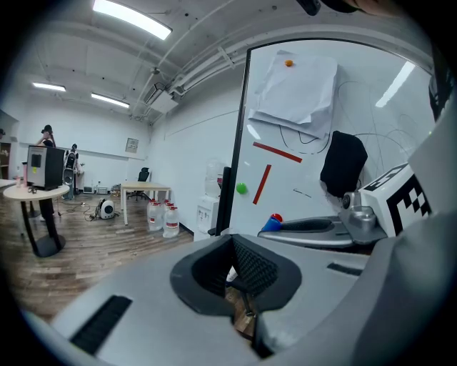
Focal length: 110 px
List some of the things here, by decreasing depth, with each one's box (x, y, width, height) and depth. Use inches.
black office chair: [127, 167, 22, 34], 116.3 in
clear water bottle: [148, 201, 15, 31], 66.1 in
clear water bottle: [163, 207, 16, 31], 65.2 in
clear water bottle: [205, 159, 19, 39], 52.0 in
green round magnet: [236, 183, 11, 11], 11.1 in
blue plastic object: [262, 217, 19, 14], 5.0 in

